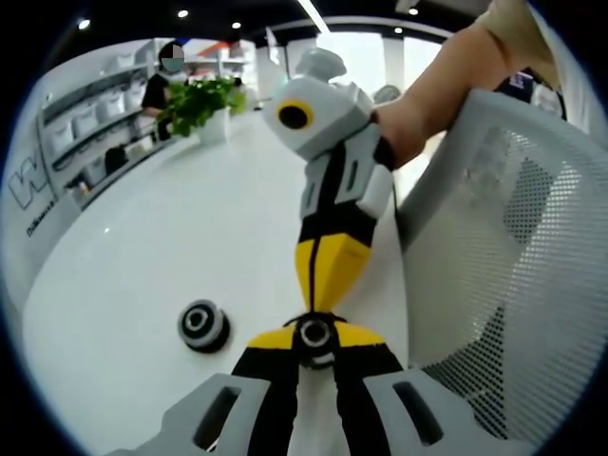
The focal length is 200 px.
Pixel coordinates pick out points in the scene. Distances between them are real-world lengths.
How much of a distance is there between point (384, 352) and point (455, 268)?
14.9cm

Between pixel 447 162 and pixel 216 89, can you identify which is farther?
pixel 216 89

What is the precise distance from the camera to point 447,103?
140 mm

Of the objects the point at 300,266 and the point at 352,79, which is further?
the point at 352,79

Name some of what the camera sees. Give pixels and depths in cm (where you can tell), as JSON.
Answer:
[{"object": "grey mesh chair", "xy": [512, 256]}, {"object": "wheel", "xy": [315, 334], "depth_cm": 11.7}]

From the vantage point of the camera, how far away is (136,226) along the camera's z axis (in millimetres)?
279

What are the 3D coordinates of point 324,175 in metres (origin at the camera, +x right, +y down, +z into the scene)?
(0.010, -0.044, 0.147)

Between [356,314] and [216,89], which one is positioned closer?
[356,314]

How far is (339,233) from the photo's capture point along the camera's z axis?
0.396 ft

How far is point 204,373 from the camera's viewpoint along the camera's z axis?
4.34 inches

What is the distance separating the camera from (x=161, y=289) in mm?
172

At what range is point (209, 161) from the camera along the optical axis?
484mm

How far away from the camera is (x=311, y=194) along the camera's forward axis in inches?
6.07

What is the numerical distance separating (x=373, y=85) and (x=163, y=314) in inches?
205.76

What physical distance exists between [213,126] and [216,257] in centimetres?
67.0

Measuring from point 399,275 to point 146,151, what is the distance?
2557 millimetres

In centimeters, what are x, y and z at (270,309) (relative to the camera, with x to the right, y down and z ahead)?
(-3.3, 6.1, 15.5)

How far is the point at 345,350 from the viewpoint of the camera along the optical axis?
0.261 feet
